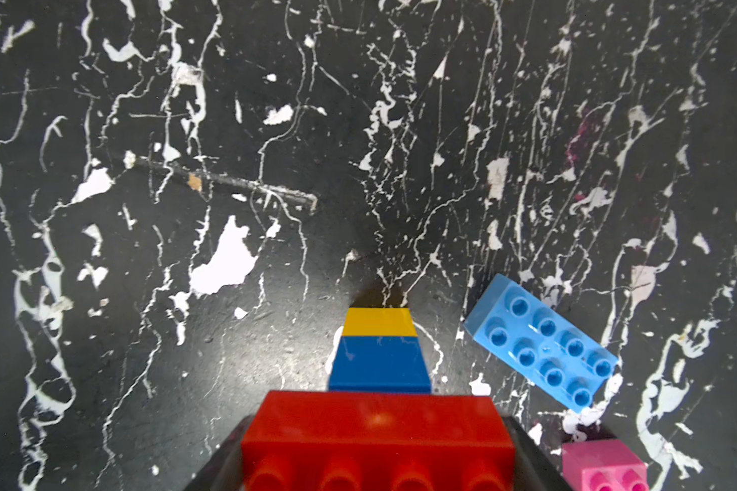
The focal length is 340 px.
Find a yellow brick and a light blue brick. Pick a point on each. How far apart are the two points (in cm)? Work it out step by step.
Yellow brick: pixel (380, 320), depth ≈ 15.8 cm
Light blue brick: pixel (540, 342), depth ≈ 15.9 cm
Gap in the image plane ≈ 7.7 cm
Depth gap = 15.9 - 15.8 = 0.1 cm
Distance = √(gap in the image plane² + depth gap²) = √(7.7² + 0.1²) = 7.7 cm
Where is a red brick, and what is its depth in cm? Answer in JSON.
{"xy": [372, 420], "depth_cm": 8.5}
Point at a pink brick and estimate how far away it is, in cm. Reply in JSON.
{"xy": [606, 483], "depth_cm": 16.2}
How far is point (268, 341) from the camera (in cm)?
17.6
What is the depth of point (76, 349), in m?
0.175
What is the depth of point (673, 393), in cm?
18.2
